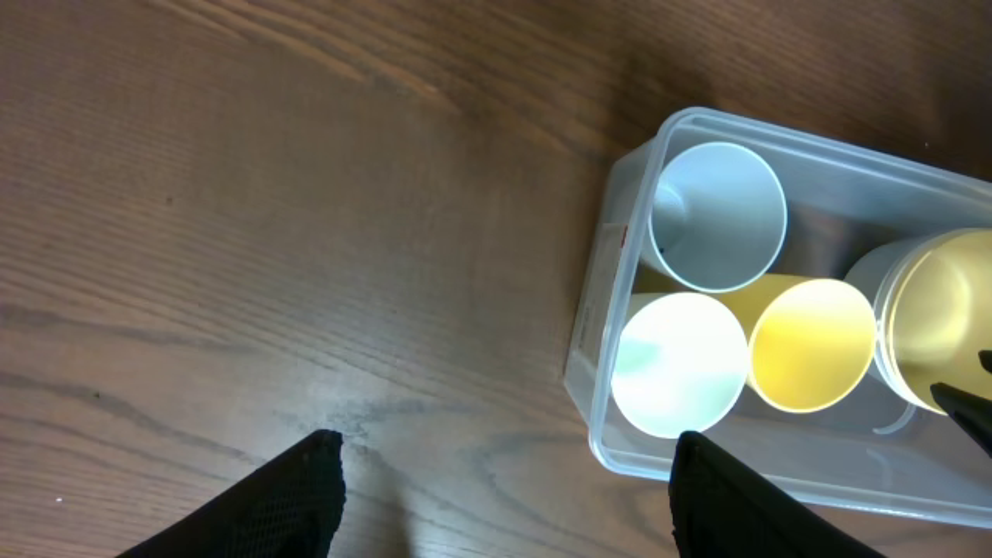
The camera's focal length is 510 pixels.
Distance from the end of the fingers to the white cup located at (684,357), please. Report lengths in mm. about 196 mm
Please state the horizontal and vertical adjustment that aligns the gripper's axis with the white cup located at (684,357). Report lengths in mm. right by 96 mm / down by 82 mm
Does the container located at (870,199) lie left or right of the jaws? right
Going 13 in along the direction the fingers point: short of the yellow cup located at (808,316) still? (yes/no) no
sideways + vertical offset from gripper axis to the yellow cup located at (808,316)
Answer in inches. right by 6.8 in / down by 2.8 in
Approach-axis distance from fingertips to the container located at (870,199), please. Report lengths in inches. about 9.1 in
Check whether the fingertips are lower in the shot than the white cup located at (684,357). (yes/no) yes
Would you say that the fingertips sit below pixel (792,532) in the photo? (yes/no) no
